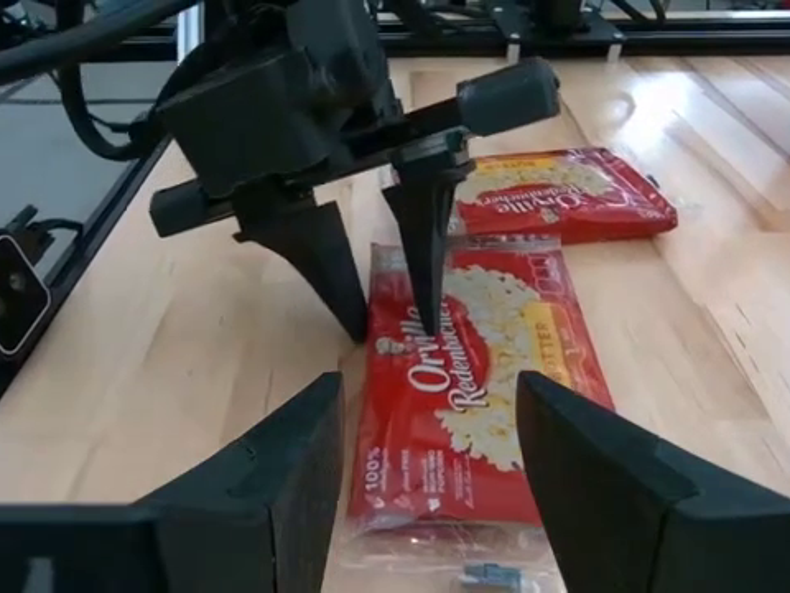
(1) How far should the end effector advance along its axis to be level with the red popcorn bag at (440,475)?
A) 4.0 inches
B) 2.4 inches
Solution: B) 2.4 inches
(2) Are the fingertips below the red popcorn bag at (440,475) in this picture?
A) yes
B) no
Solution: B) no
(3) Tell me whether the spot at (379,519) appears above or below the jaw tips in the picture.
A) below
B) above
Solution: A) below
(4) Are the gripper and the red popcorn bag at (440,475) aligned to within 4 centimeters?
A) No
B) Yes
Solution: A) No
